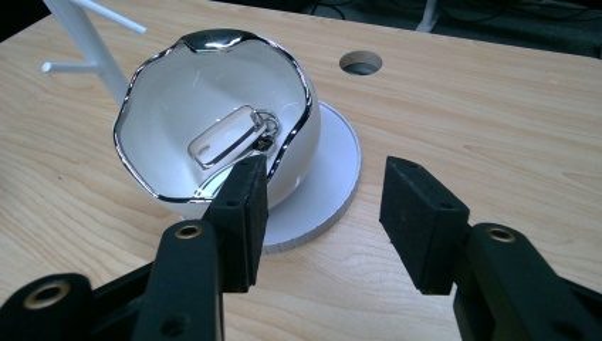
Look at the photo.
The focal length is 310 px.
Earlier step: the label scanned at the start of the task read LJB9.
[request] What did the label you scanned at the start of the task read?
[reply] It read LJB9.
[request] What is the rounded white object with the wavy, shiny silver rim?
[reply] It is a white bowl with a silver-coloured edge.
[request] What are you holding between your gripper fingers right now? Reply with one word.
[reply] Nothing
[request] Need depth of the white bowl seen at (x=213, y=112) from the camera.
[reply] Around 26.4 centimeters.
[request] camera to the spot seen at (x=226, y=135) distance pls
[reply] Estimated at 25.3 centimeters.
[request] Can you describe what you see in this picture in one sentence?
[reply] My open black gripper is above a light wooden desk, near a white bowl with a wavy silver rim that has a small item with metal rings inside and sits by a round pale base.
